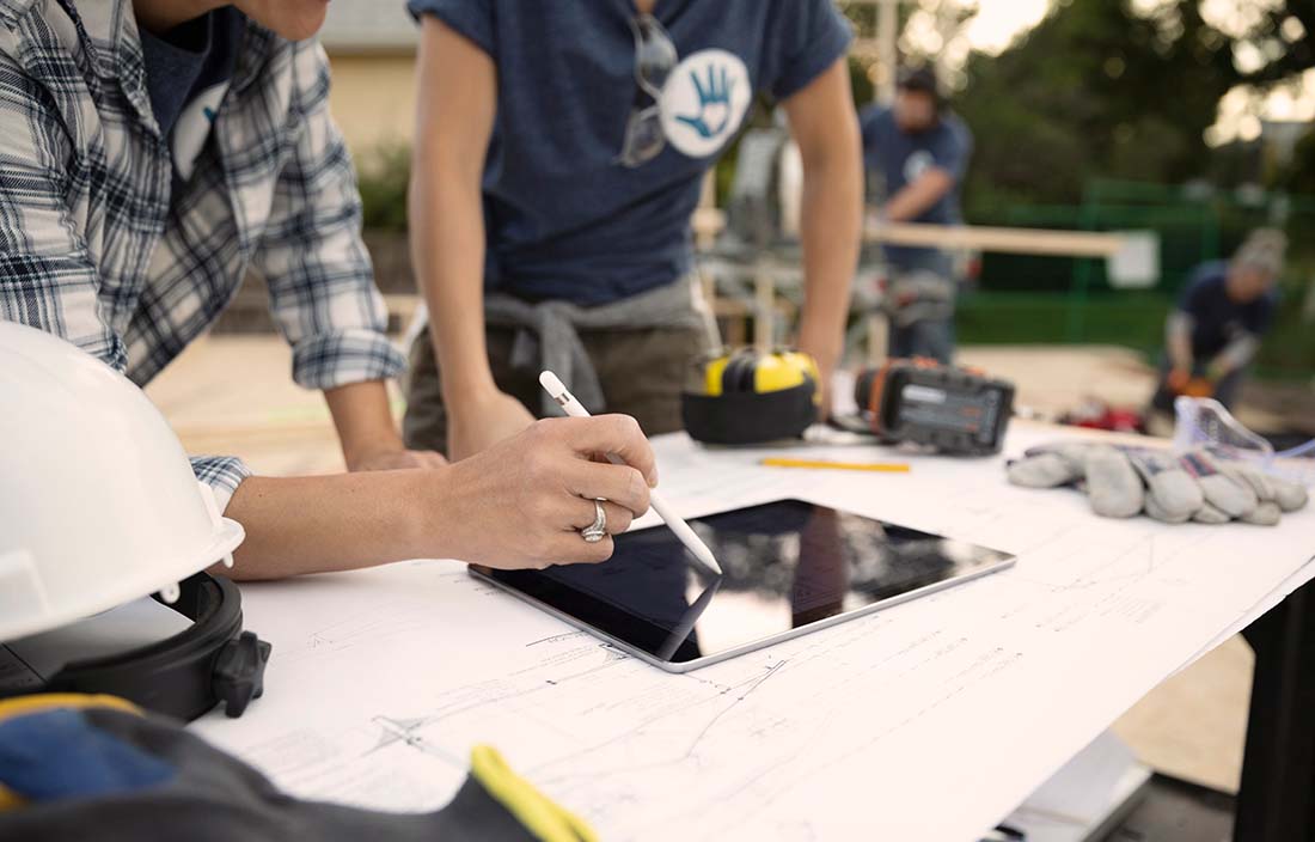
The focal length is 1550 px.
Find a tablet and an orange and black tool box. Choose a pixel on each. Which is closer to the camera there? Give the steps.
Tablet: pixel (751, 587), depth ≈ 93.6 cm
Orange and black tool box: pixel (936, 406), depth ≈ 127.9 cm
Compare the depths: 93.6 < 127.9
Answer: tablet
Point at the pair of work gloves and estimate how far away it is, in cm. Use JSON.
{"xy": [1160, 482], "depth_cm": 109.8}
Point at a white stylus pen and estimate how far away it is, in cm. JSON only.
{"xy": [653, 495], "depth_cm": 92.3}
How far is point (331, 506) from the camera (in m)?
0.933
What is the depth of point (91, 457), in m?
0.759
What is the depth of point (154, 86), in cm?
103.5
